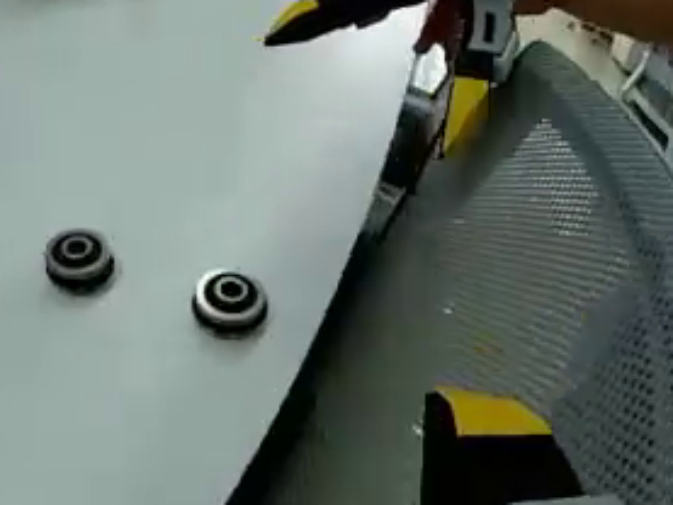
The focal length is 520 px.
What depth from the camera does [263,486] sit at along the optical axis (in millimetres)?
248

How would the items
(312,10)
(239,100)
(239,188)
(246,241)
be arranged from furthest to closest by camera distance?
1. (239,100)
2. (239,188)
3. (246,241)
4. (312,10)

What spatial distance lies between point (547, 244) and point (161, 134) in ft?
1.125

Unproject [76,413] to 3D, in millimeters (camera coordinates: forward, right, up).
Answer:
(239, -129, -91)

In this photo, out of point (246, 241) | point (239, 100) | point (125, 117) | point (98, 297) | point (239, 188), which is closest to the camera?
point (98, 297)

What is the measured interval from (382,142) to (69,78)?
1.127ft

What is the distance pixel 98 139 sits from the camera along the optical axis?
41.2 cm

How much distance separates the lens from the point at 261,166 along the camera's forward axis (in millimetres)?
432

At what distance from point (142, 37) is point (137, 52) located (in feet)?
0.164

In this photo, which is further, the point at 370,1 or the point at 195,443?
the point at 370,1

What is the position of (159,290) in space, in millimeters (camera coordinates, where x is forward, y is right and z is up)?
(314, -111, -25)

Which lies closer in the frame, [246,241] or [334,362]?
[334,362]

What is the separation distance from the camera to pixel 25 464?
0.689ft

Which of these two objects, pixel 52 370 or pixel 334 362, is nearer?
pixel 52 370

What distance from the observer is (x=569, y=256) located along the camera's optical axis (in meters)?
0.233

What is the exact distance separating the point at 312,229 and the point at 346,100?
0.736 ft

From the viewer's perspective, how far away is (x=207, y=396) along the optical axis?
10.70 inches

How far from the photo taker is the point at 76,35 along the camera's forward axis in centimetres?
56.6

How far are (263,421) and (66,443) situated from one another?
0.104 m

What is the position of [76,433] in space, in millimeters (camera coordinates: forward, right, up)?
(233, -126, -100)

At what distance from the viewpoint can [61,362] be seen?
10.12 inches

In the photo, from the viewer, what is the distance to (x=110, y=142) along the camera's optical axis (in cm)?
41.3

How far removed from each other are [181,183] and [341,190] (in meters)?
0.134
